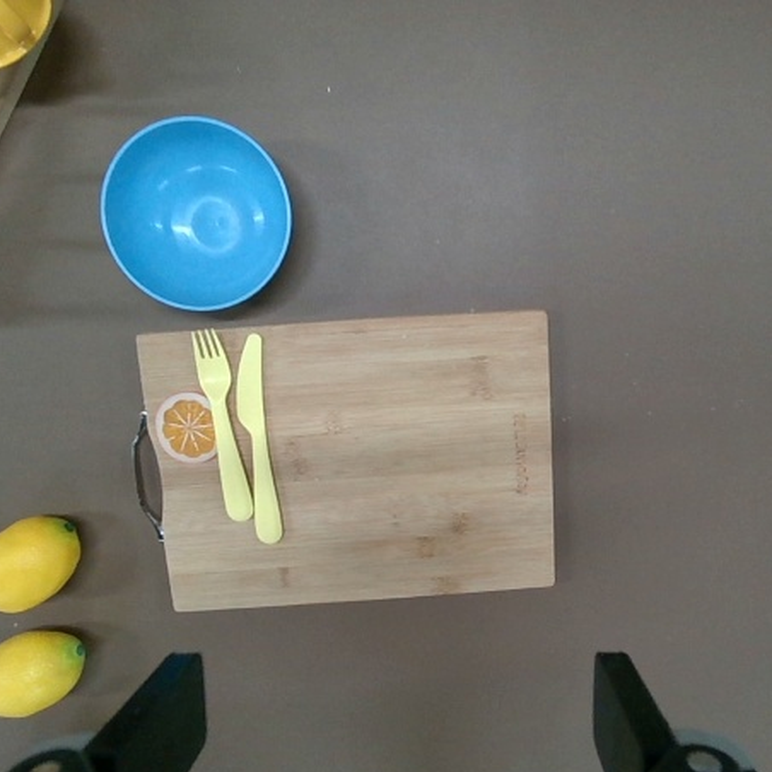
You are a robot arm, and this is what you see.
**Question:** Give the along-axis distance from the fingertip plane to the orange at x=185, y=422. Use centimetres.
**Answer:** That'd be 37.1 cm.

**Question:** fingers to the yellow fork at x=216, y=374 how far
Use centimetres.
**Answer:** Distance is 41.0 cm.

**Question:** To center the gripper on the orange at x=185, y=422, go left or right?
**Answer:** I'm going with left.

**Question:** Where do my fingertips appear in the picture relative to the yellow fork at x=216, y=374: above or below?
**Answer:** In the picture, the fingertips are below the yellow fork at x=216, y=374.

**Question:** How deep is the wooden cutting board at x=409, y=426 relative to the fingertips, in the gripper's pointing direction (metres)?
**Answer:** Around 0.381 m to go.

